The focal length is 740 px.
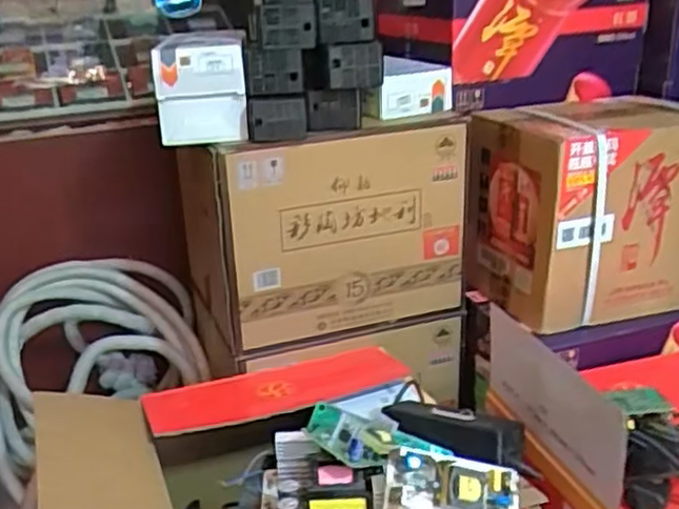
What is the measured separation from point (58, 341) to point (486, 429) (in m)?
0.846

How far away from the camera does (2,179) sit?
1.232 m

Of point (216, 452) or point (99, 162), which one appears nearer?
point (216, 452)

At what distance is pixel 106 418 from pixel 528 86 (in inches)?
31.90

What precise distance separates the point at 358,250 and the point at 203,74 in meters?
0.341

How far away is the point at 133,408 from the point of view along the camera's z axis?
0.976m

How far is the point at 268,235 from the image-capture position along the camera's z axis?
3.393ft

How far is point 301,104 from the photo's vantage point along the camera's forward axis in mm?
952

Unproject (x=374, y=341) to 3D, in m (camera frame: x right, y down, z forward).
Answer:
(0.053, 0.135, 1.150)

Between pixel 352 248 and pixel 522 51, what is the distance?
0.410 m

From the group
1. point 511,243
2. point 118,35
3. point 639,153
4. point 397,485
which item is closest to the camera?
point 397,485

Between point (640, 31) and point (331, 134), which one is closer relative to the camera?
point (331, 134)

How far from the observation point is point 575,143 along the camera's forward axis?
964 mm

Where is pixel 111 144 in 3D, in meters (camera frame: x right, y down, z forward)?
(-0.385, -0.185, 1.226)

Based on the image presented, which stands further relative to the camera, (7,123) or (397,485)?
(7,123)

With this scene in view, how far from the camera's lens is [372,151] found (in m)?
1.046

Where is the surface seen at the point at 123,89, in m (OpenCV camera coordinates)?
(-0.367, -0.280, 1.240)

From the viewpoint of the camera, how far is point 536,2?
44.23 inches

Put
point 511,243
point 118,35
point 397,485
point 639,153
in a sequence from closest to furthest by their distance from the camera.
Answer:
point 397,485 → point 639,153 → point 511,243 → point 118,35

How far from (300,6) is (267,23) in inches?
2.02

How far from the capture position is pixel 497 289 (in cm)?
117.4

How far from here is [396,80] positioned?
1094mm

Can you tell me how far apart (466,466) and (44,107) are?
94.9cm
